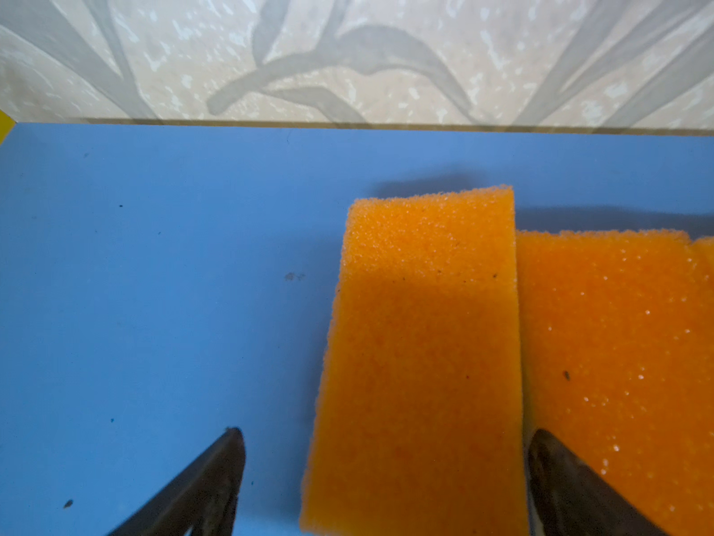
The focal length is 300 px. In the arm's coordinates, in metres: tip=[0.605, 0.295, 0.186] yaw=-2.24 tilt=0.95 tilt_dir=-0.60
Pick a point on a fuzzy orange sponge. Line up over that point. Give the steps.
Fuzzy orange sponge: pixel (416, 466)
Spot straight below the gripper: (386, 442)
Gap right in the image ≈ 0.009 m
Gap up in the image ≈ -0.005 m
Image right, in the arm's axes = (cos(yaw), sin(yaw)) = (cos(-2.24), sin(-2.24)) = (-0.620, -0.784)
Image up, in the arm's axes = (-sin(yaw), cos(yaw)) = (0.784, -0.620)
Move = gap right × image right + gap up × image up = 0.009 × (-0.620, -0.784) + (-0.005) × (0.784, -0.620) = (-0.009, -0.004) m
New position = tip + move = (0.605, 0.295) + (-0.009, -0.004) = (0.596, 0.291) m
Distance to move = √((-0.009)² + (-0.004)²) = 0.010 m
Already lined up (within 0.02 m)? 0.010 < 0.02, so yes
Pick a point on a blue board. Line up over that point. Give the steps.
Blue board: pixel (154, 242)
Spot straight below the gripper: (386, 442)
Gap right in the image ≈ -0.127 m
Gap up in the image ≈ 0.087 m
Image right, in the arm's axes = (cos(yaw), sin(yaw)) = (cos(-2.24), sin(-2.24)) = (-0.620, -0.784)
Image up, in the arm's axes = (-sin(yaw), cos(yaw)) = (0.784, -0.620)
Move = gap right × image right + gap up × image up = -0.127 × (-0.620, -0.784) + 0.087 × (0.784, -0.620) = (0.147, 0.046) m
New position = tip + move = (0.605, 0.295) + (0.147, 0.046) = (0.752, 0.341) m
Distance to move = √(0.147² + 0.046²) = 0.154 m
Already lined up (within 0.02 m)? 0.154 ≥ 0.02, so no
